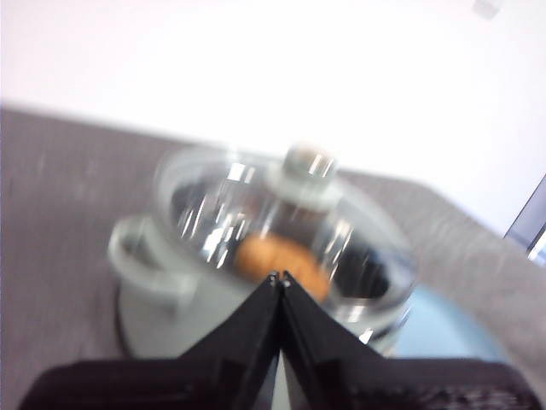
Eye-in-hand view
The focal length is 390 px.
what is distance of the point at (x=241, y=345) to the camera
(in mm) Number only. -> 83
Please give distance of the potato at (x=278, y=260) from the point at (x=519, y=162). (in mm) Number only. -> 1371
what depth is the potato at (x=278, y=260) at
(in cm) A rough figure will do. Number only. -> 35
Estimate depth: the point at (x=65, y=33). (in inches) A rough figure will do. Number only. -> 26
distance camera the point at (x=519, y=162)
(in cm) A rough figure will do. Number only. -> 140
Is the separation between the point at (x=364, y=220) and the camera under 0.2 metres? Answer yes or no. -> No.
